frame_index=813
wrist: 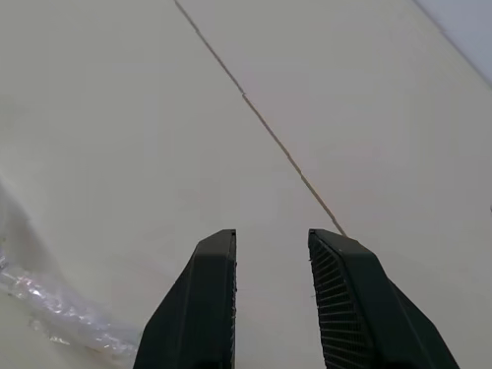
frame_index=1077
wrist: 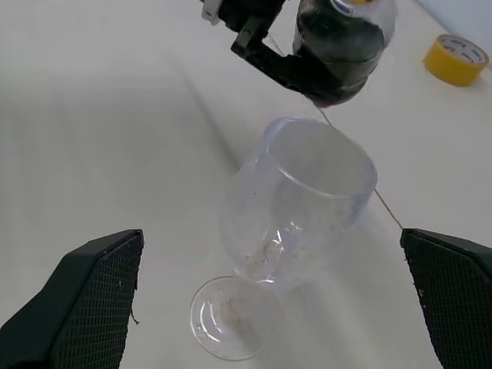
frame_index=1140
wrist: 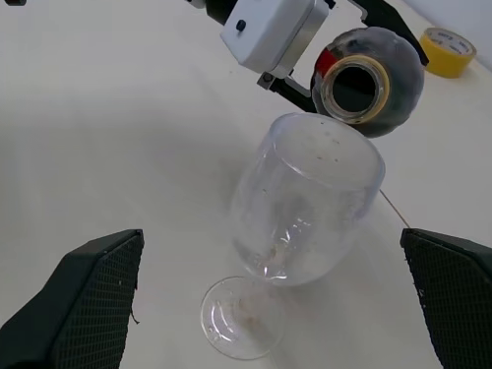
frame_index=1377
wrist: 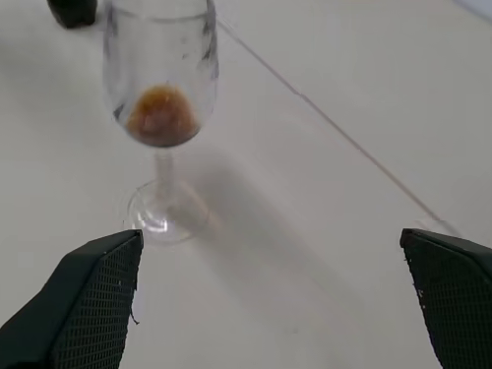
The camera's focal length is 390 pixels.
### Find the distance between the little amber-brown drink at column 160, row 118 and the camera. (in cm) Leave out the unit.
22.8

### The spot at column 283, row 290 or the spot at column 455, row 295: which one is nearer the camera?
spot at column 455, row 295

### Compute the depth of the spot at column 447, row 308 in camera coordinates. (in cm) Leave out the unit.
8.2

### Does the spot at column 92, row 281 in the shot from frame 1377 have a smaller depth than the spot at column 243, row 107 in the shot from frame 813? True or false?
true

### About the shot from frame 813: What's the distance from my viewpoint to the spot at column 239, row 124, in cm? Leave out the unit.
29.9

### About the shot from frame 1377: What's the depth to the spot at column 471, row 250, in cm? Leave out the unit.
7.8

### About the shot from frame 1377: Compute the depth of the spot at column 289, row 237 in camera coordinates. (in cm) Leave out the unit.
32.3

